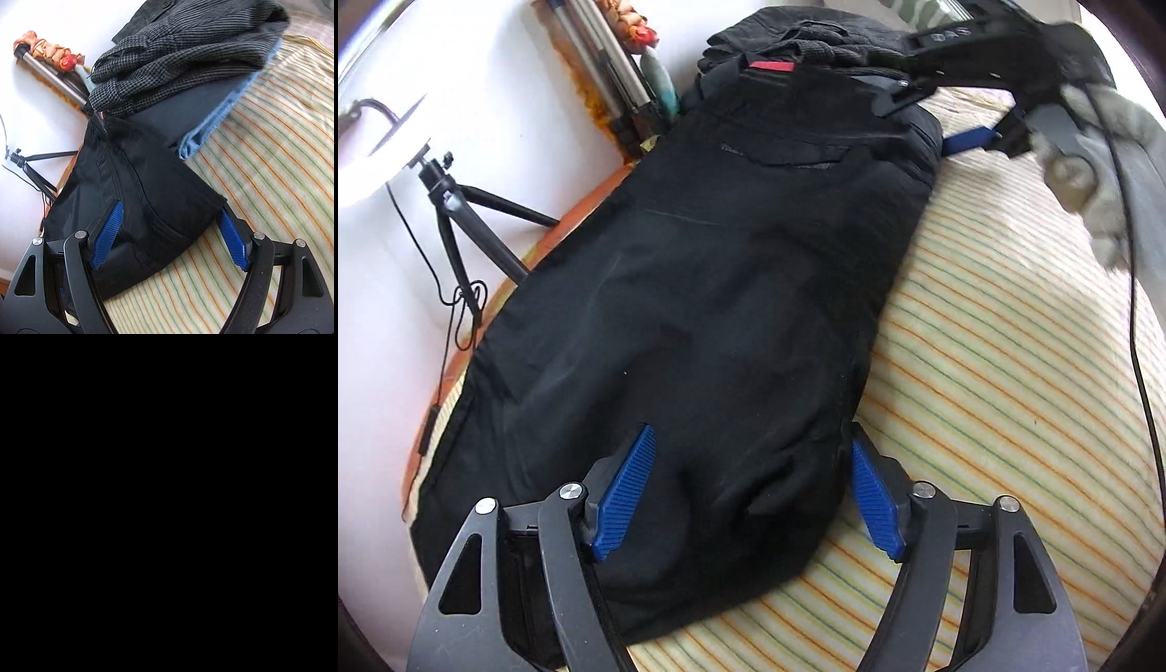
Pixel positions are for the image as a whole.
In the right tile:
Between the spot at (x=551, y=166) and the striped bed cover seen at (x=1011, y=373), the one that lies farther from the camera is the spot at (x=551, y=166).
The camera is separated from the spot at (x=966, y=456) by 10.7 centimetres.
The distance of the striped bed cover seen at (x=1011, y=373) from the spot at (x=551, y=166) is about 47.9 centimetres.
